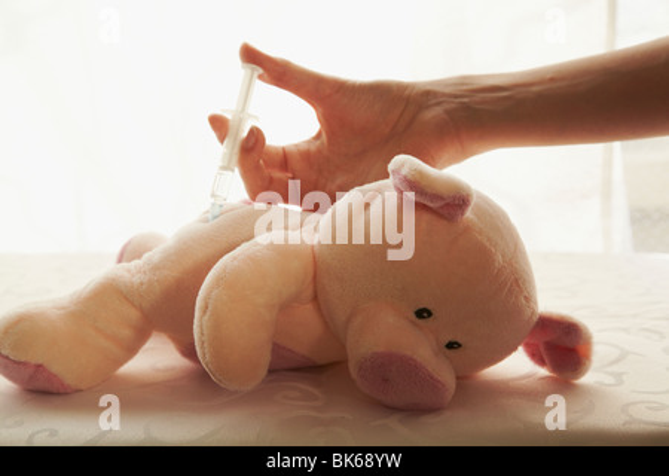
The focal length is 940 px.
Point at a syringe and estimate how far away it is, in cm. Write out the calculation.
Pixel: (234, 142)
Opposite edges: (211, 220), (253, 64)
Apparent span = √((253 - 211)² + (220 - 64)²) = 162 px
Actual span ≈ 9.5 cm
Distance = focal length × actual span / apparent span = 940 × 9.5 / 162 = 55.1 cm
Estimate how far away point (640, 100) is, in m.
0.570
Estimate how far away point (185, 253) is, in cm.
49.2
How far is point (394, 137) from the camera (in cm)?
65.4
